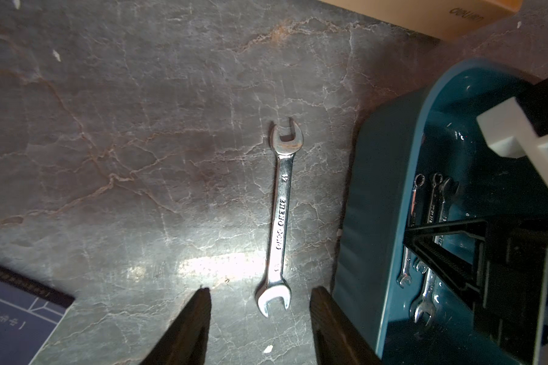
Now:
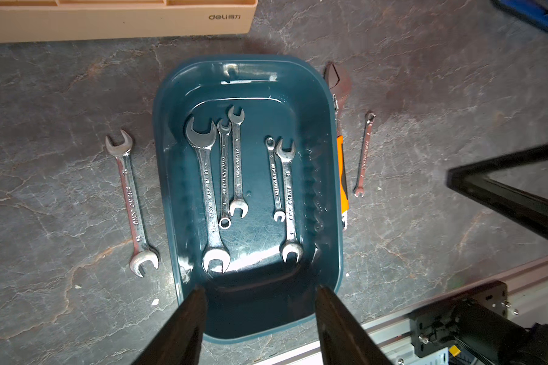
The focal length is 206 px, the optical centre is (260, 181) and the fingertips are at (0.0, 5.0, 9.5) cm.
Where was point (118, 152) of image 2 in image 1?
[285, 149]
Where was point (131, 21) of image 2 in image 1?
out of view
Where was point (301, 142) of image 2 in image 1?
[468, 187]
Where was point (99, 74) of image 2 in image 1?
[284, 41]
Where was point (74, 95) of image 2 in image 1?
[248, 59]
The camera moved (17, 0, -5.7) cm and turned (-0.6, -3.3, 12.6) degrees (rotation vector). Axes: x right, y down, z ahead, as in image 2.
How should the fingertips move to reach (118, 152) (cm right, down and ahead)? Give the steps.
Match in image 1: (285, 149)
Lens distortion: small
With the camera's turn undone = (285, 149) rotated by (0.6, 3.3, -12.6) degrees = (289, 141)
Shift in x = 289 − 118 = 171 px
Pixels from centre = 289 − 260 = 29 px
Depth = (focal length × move right − pixels from centre × move ahead) ÷ shift = (206 × 17 − 29 × (-5.7)) ÷ 171 = (3502 − (-165.3)) ÷ 171 = 3667.3 ÷ 171 = 21.4 cm
Right of the camera ≈ -14.8 cm
Down from the camera ≈ -2.8 cm
From the fingertips = (right, down, depth) − fingertips = (-14.8, -2.8, 21.4) − (0.0, 5.0, 9.5) = (-14.8, -7.8, 11.9) cm
Between the fingers? no
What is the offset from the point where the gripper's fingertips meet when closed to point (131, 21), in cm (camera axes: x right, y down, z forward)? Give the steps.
Match in image 1: out of view, so can't triangulate
Estimated depth ≈ 18.7 cm
Right of the camera ≈ -11.8 cm
Down from the camera ≈ -13.7 cm
From the fingertips = (right, down, depth) − fingertips = (-11.8, -13.7, 18.7) − (0.0, 5.0, 9.5) = (-11.8, -18.7, 9.2) cm
Between the fingers? no
